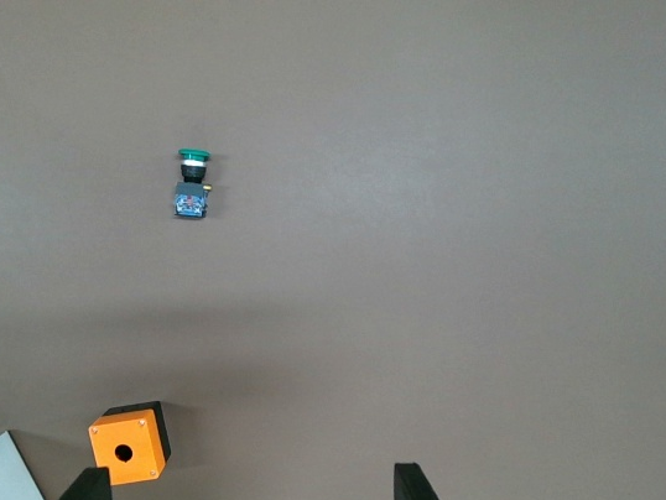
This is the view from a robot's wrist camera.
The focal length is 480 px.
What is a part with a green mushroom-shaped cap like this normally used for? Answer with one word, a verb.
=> Pressing
check: width of the orange box at 129,444 < 4 centimetres? Reply YES or NO.
=> NO.
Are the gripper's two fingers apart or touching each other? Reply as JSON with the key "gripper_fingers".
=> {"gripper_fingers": "apart"}
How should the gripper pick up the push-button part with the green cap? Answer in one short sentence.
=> Grip it gently by the sides of its body, without pressing down on the cap.
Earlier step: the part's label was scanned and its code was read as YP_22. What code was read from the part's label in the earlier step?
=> The code was YP_22.
